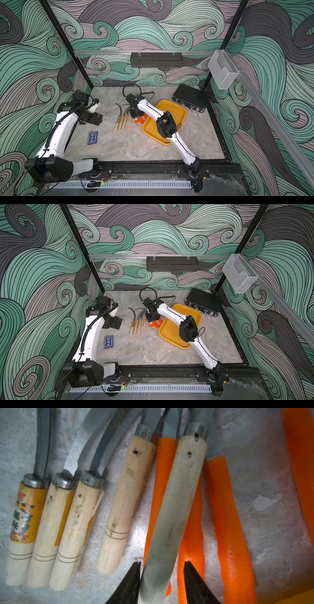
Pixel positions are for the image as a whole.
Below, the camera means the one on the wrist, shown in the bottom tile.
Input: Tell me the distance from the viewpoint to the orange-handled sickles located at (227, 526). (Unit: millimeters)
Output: 97 mm
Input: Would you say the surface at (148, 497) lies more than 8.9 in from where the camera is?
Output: no
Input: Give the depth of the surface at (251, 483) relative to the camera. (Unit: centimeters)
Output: 9.9 cm
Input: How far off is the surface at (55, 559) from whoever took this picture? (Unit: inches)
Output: 4.7 in
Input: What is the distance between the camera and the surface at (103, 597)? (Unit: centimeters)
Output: 15.5 cm
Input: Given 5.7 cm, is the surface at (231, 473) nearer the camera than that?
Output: no
